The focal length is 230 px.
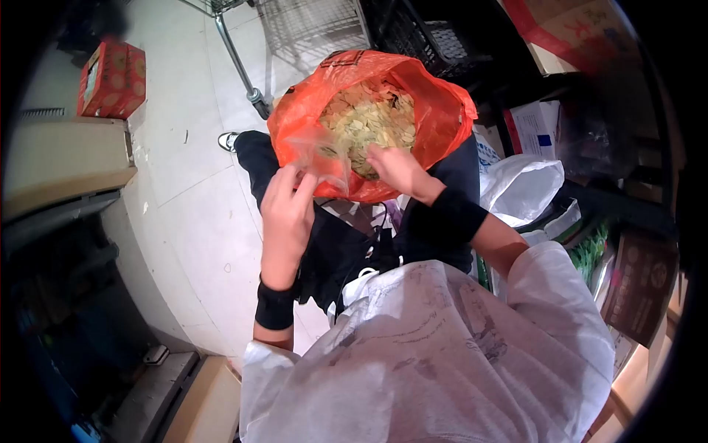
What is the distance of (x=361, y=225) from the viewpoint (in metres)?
1.042

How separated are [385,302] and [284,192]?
0.266 metres

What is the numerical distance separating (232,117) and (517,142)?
136.6cm

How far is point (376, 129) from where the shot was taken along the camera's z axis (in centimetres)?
58.6

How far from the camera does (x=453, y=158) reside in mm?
470

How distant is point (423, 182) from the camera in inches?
15.39

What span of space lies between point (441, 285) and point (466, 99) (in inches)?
12.69

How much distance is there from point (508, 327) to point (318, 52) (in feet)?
3.960

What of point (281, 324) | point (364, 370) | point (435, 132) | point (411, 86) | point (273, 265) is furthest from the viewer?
point (411, 86)

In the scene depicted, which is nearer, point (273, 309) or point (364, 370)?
point (364, 370)

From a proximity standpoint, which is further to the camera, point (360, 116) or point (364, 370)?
point (360, 116)

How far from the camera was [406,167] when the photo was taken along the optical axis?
1.353 ft

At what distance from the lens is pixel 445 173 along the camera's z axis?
47.6cm

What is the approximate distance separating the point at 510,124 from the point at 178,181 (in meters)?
1.674

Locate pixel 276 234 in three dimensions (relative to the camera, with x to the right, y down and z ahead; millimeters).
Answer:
(-91, 17, 283)

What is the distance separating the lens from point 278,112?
1.801ft

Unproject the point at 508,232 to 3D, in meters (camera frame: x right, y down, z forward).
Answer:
(0.275, 0.017, 0.316)

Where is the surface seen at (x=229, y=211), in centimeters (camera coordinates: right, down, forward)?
(-60.2, -5.2, 105.0)

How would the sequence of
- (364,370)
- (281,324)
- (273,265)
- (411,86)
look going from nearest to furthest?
(364,370), (273,265), (281,324), (411,86)

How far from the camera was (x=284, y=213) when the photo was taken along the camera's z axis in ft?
0.868

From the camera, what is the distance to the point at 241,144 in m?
0.795

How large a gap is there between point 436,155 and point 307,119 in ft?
1.004
